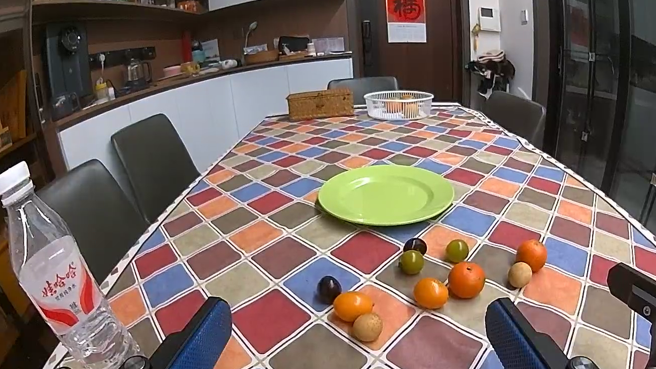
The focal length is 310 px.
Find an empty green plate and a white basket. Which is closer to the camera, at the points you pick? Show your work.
Empty green plate: pixel (385, 195), depth ≈ 52.4 cm
White basket: pixel (397, 105), depth ≈ 100.4 cm
Comparison: 52.4 < 100.4
Closer: empty green plate
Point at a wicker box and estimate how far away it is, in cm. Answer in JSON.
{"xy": [319, 104], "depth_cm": 113.6}
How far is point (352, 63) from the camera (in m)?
2.011
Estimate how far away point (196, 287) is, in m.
0.345
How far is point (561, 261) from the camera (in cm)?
34.1
